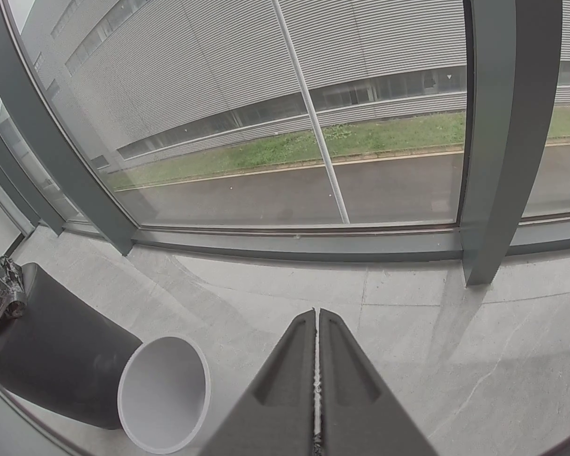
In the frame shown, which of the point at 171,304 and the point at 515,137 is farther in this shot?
the point at 171,304

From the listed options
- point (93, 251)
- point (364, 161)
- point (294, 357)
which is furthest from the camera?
point (93, 251)

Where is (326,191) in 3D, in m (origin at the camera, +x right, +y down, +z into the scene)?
(0.107, -0.093, 0.625)

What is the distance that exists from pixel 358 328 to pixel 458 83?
22.58 inches

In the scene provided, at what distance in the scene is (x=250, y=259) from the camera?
0.841 meters

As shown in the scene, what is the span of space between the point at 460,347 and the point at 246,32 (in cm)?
79.4

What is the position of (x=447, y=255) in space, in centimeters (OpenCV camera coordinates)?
(41.2, 8.5, 54.6)

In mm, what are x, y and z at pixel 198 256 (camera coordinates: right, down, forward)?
(-344, 118, 953)

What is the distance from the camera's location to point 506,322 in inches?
15.98

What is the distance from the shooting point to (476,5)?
0.188 m

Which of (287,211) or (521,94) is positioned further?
(287,211)

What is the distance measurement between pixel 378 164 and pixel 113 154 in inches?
37.58

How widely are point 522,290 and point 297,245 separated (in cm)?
62.6

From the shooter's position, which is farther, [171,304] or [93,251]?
[93,251]

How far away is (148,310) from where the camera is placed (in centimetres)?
85.9

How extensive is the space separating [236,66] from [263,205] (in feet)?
1.340

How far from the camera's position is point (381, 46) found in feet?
1.061

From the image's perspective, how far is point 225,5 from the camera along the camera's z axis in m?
0.343

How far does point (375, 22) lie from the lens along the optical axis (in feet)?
0.967

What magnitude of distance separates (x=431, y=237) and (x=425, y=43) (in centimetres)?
47.0

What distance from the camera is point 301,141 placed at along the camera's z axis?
1.743 ft

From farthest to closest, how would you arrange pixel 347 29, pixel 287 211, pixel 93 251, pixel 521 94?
1. pixel 93 251
2. pixel 287 211
3. pixel 347 29
4. pixel 521 94

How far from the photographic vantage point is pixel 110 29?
430 millimetres
